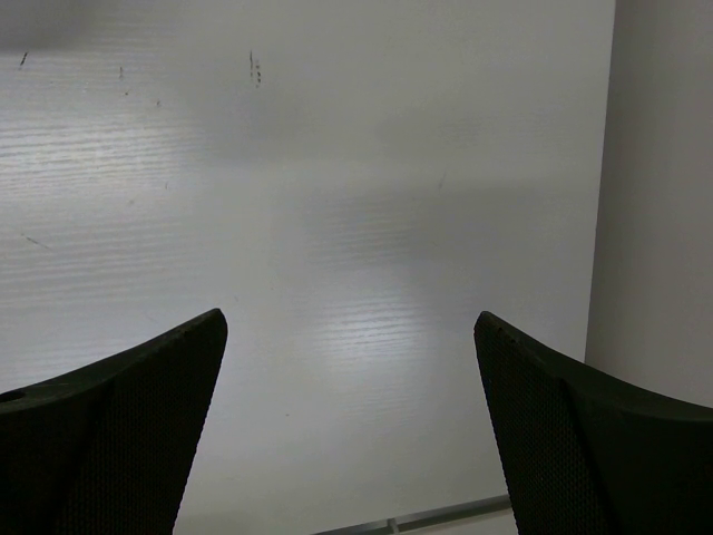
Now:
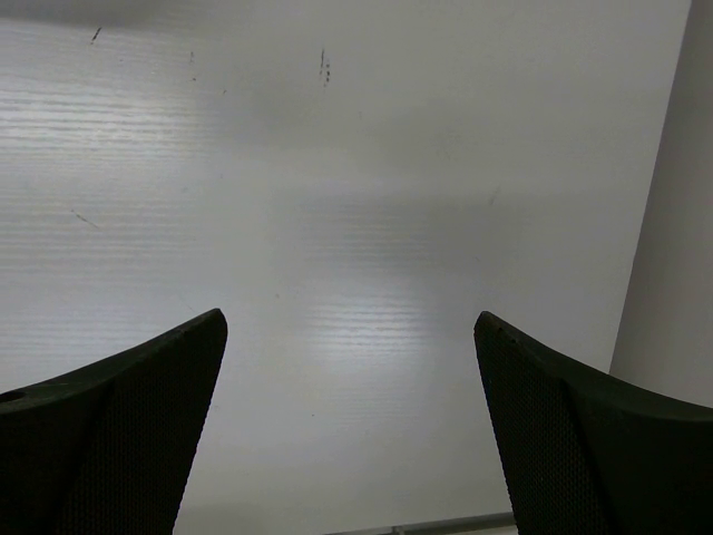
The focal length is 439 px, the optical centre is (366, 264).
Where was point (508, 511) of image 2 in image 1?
[501, 494]
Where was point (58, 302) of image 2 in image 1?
[19, 325]
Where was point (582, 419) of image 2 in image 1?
on the gripper
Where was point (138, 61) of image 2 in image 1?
[69, 82]
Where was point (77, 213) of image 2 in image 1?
[27, 236]
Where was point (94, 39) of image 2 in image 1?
[21, 64]
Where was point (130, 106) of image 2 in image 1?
[67, 126]
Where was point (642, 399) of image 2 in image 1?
on the gripper
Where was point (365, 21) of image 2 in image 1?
[290, 19]
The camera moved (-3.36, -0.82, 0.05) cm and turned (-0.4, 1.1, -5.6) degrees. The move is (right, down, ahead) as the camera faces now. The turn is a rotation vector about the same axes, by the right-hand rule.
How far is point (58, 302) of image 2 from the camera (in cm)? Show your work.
In image 1: (19, 325)
Lens distortion: small
Without the rotation = (19, 325) rotated by (0.4, -1.1, 5.6) degrees = (1, 288)
Shift in x = 1 − 58 = -57 px
Pixels from centre = 1 − 366 = -365 px
Depth = (focal length × move right − pixels from centre × move ahead) / shift = (439 × (-3.36) − (-365) × 0.05) / (-57) = (-1475.04 − (-18.25)) / (-57) = -1456.79 / (-57) = 25.6 cm
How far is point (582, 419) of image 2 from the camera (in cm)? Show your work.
In image 1: it moves with the camera, so can't triangulate
Estimated depth ≈ 7.5 cm
